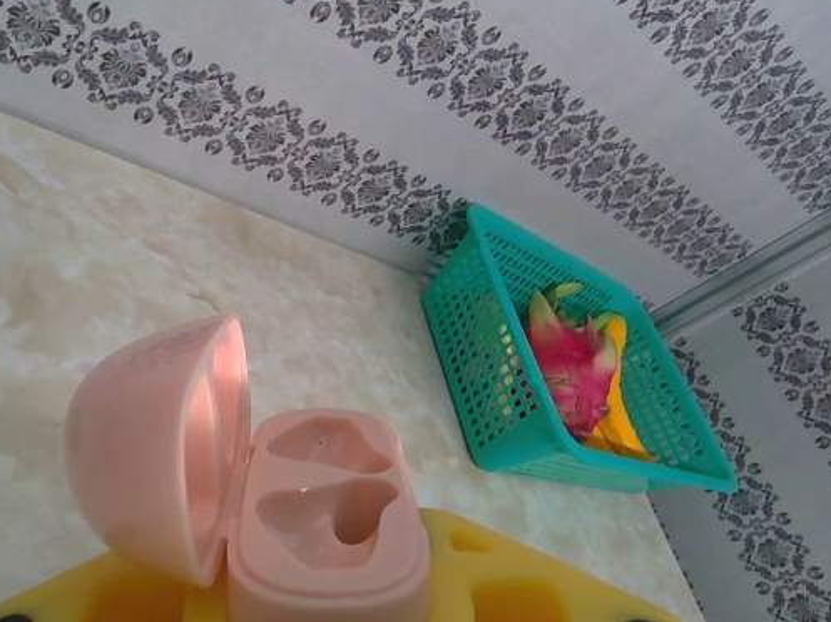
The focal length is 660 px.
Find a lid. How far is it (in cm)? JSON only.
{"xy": [159, 415], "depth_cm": 7.0}
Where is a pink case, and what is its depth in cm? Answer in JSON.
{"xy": [311, 510], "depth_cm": 8.0}
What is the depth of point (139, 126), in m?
0.483
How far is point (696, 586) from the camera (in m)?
0.784
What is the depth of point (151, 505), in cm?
6.8
